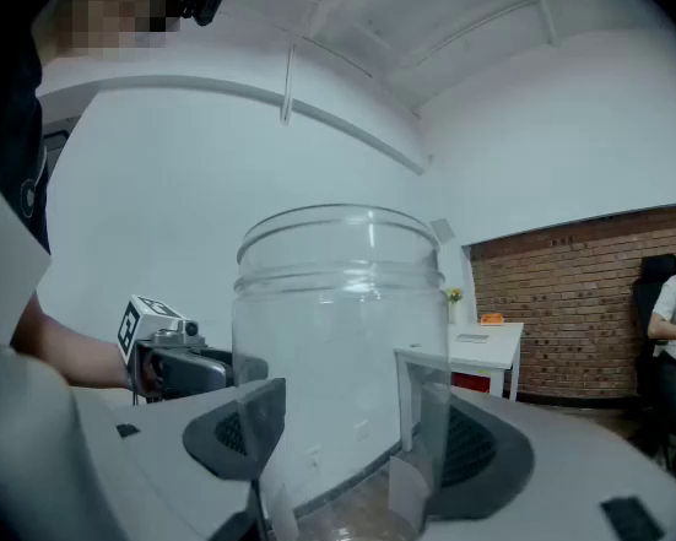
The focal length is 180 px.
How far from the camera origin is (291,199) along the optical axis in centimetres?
78.1

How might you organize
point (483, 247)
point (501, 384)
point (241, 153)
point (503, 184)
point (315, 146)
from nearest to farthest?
point (501, 384) → point (241, 153) → point (315, 146) → point (503, 184) → point (483, 247)

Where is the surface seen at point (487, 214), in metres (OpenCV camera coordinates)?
(1.166, -0.470, 1.180)

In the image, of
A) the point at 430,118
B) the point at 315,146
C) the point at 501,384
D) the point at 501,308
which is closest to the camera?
the point at 501,384

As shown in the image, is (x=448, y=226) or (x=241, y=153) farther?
(x=448, y=226)

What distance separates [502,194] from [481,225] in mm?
296

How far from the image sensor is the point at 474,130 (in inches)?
46.53

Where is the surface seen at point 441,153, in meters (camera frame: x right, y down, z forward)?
(0.953, -1.134, 1.470)

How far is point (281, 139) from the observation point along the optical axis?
0.786m

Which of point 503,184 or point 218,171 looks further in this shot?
point 503,184

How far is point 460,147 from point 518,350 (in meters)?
1.728

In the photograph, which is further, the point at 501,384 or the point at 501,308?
the point at 501,308

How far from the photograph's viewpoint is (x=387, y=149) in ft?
3.989

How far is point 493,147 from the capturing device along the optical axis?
3.523 feet

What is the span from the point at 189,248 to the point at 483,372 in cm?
119.2

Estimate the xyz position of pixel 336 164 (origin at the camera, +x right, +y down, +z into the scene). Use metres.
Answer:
(-0.013, -0.581, 0.958)

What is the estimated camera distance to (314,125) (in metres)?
0.908

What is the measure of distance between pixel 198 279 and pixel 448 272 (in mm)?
1624

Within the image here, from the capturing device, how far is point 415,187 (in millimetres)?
1390

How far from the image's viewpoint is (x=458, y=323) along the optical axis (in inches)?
47.02

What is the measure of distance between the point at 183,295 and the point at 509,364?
1.181 m

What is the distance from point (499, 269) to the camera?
47.22 inches

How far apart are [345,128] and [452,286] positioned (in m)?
1.391
